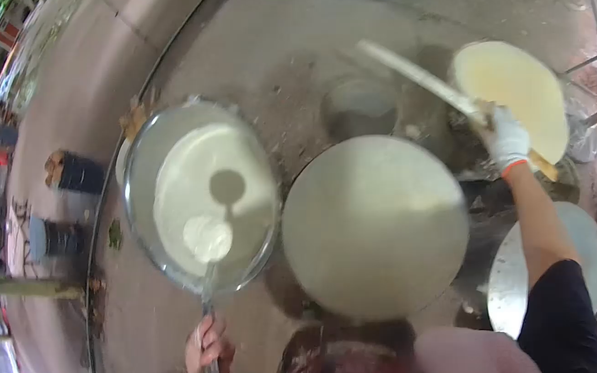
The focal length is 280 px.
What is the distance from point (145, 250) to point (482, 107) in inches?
39.73

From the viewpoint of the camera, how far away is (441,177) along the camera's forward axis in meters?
0.528

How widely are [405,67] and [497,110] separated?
21.7 cm

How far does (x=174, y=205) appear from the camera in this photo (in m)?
0.818

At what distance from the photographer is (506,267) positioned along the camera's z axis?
46.7 centimetres

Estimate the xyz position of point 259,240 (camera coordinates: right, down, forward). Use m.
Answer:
(-0.116, 0.152, 0.798)

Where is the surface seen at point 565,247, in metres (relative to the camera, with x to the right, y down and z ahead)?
(0.359, 0.085, 0.248)

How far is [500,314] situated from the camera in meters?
0.452

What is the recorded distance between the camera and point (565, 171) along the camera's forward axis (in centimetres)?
71.7

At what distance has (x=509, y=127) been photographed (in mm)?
412

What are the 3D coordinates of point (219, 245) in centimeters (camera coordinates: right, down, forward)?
(-14.2, 10.0, 47.5)

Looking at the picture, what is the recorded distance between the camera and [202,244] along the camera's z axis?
472 millimetres

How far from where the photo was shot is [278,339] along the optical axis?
1.300m

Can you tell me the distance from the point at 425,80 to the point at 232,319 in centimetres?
134.4

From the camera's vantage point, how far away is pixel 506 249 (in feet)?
1.564
